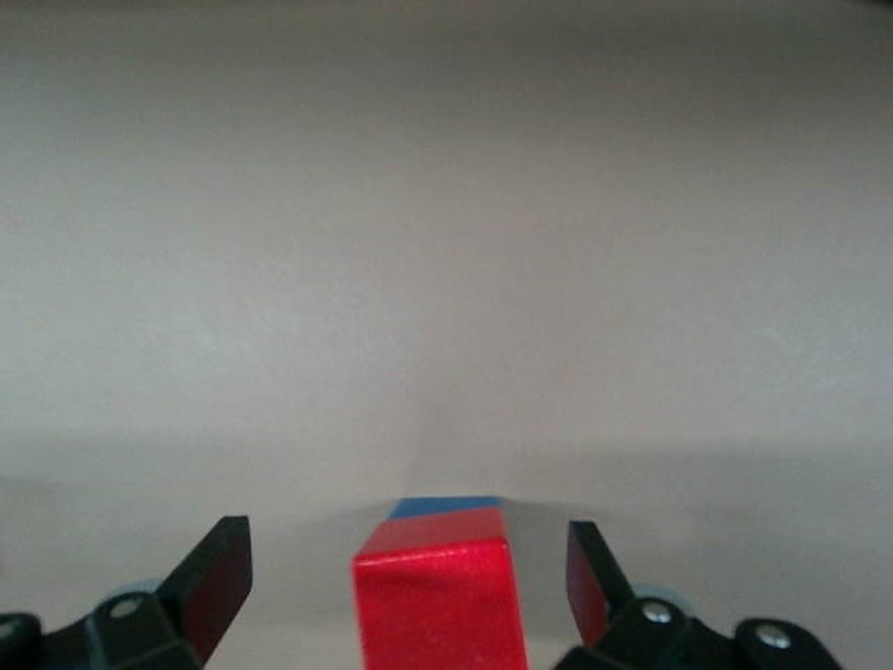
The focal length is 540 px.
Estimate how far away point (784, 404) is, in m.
0.254
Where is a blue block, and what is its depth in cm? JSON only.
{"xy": [410, 505], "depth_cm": 25.0}
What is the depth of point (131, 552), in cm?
26.8
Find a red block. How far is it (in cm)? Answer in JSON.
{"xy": [436, 593], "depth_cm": 16.9}
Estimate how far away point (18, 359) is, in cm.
28.4
